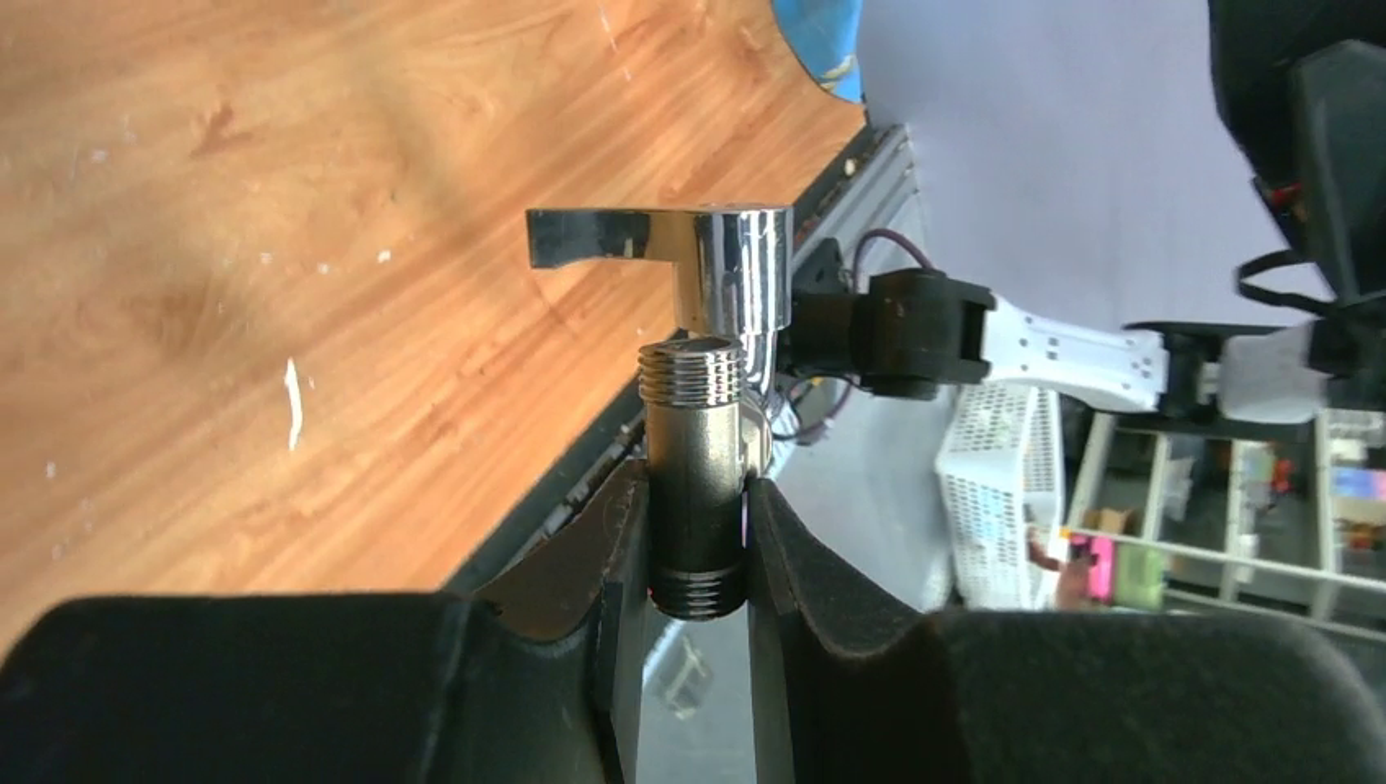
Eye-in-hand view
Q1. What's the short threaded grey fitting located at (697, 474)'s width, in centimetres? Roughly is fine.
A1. 2 centimetres

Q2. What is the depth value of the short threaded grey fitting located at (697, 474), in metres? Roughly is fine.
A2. 0.13 metres

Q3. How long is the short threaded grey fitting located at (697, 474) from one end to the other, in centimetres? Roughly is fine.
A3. 5 centimetres

